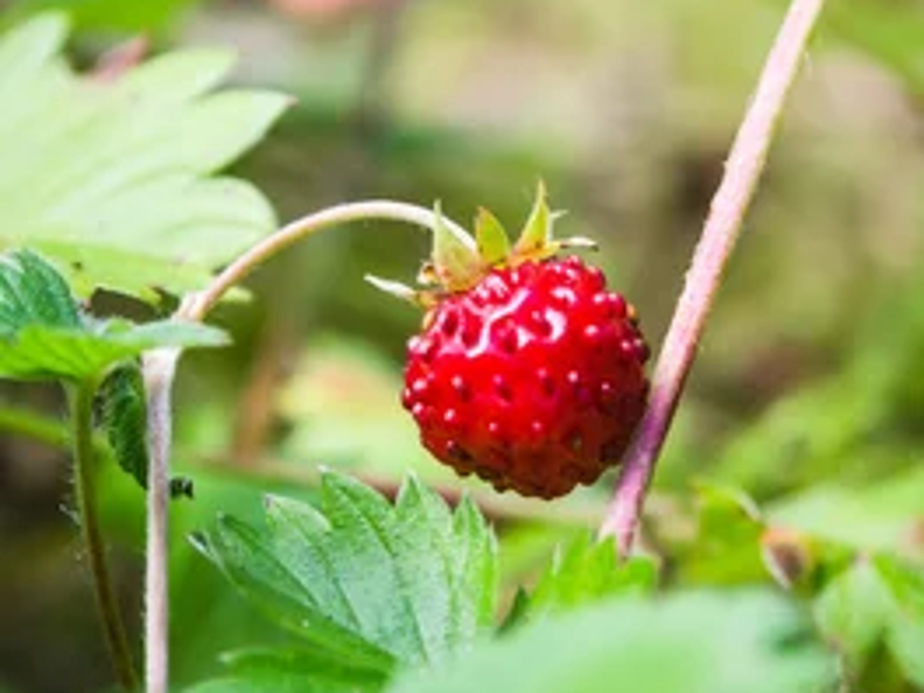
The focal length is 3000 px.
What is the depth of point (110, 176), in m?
0.180
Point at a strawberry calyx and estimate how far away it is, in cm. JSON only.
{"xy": [481, 250], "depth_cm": 16.0}
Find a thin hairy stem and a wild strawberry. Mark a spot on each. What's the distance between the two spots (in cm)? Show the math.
Thin hairy stem: at (673, 383), depth ≈ 15.4 cm
Wild strawberry: at (523, 358), depth ≈ 15.1 cm
Difference in the image plane ≈ 0.8 cm
Depth difference = 15.4 - 15.1 = 0.3 cm
Total distance = √(difference in the image plane² + depth difference²) = √(0.8² + 0.3²) = 0.9 cm
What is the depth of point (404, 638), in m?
0.147
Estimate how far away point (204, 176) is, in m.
0.179
